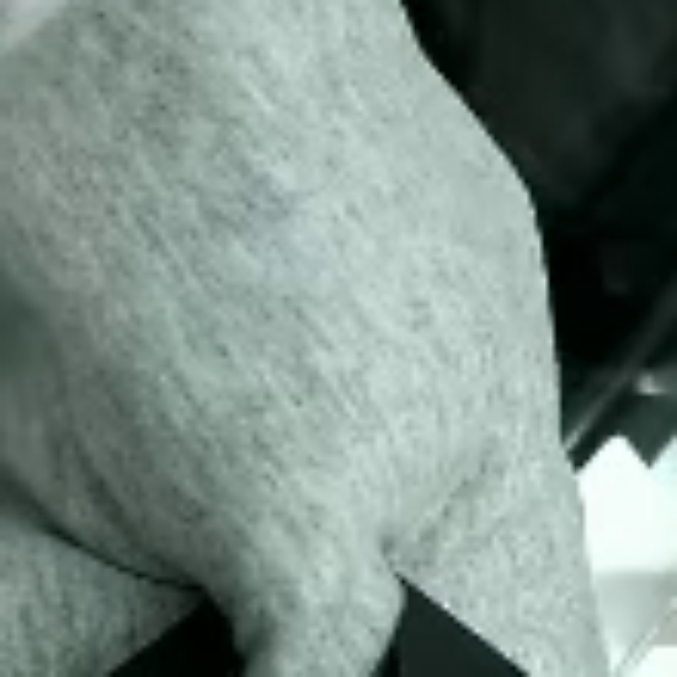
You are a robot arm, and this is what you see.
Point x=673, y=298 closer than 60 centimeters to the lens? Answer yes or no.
Yes
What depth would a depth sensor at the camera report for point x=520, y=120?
39.4 centimeters
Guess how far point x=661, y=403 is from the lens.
43.5 centimeters
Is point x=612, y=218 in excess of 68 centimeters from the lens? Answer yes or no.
No
